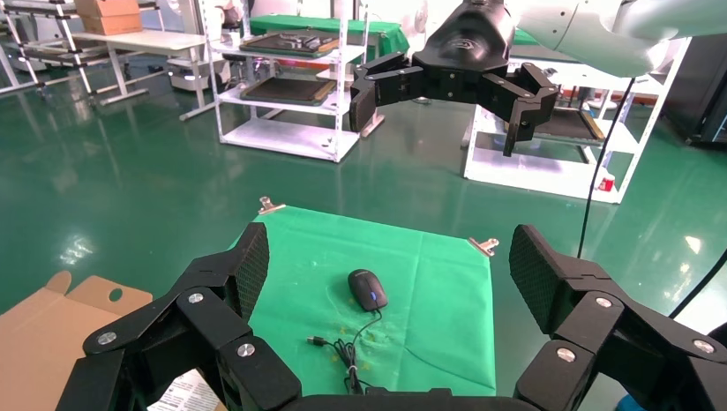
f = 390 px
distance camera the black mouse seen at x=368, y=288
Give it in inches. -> 28.2 inches
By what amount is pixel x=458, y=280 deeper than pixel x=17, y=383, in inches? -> 8.9 inches
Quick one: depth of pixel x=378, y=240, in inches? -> 35.1 inches
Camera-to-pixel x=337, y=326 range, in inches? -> 26.7 inches
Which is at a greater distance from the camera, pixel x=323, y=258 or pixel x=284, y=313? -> pixel x=323, y=258
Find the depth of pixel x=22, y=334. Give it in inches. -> 25.0 inches
